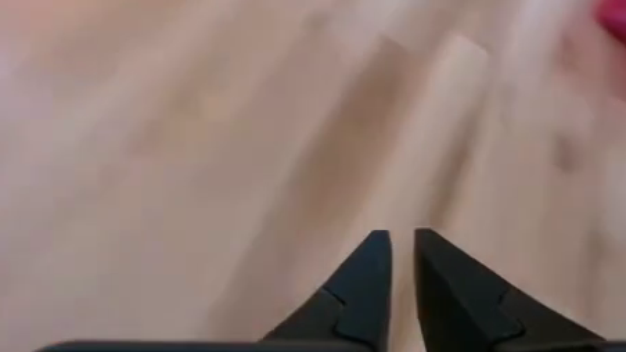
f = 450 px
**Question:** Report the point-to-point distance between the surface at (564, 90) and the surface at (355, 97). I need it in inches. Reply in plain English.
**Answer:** About 7.2 in.

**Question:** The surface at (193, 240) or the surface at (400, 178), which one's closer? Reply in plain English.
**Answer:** The surface at (193, 240) is closest.

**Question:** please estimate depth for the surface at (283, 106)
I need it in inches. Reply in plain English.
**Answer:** Looks like 10.0 in.

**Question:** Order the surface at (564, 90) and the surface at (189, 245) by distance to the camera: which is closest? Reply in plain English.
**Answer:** The surface at (189, 245) is closest.

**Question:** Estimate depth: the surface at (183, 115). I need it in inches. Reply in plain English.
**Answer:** Looks like 9.2 in.

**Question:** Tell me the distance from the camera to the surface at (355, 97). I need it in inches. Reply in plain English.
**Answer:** The depth is 10.6 in.

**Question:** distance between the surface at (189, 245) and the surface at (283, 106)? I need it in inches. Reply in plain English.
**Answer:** Around 3.7 in, point to point.

